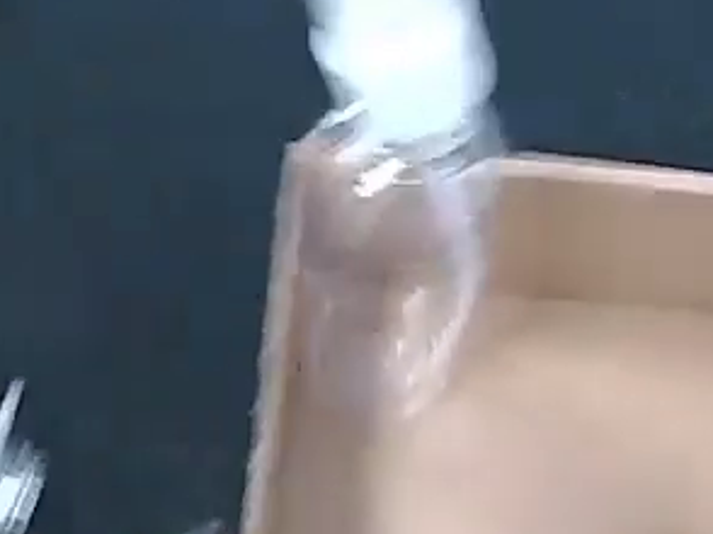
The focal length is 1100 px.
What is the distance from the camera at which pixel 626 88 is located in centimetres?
33.0

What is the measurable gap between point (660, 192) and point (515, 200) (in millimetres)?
33

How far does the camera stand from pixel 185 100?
317 millimetres

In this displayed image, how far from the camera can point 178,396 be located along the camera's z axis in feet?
0.90

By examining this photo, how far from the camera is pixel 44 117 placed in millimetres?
313

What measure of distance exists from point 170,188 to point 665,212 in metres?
0.13

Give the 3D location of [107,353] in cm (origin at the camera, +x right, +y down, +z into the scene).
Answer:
(-6.4, 2.2, 28.0)

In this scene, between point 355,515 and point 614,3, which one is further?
point 614,3

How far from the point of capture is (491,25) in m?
0.34

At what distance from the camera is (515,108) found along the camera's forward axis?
32.4cm

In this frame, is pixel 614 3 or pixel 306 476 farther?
pixel 614 3

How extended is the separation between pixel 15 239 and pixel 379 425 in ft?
0.36

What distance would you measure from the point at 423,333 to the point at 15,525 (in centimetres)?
11.1

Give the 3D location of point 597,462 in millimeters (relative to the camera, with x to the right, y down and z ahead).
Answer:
(60, 48, 270)

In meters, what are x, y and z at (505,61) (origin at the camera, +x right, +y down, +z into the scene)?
(0.044, -0.060, 0.332)

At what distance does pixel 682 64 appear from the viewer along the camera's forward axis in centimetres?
33.6

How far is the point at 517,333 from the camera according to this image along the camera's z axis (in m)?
0.28

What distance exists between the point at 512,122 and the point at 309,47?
0.06m

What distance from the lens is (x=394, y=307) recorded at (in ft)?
0.94

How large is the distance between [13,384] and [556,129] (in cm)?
16.5
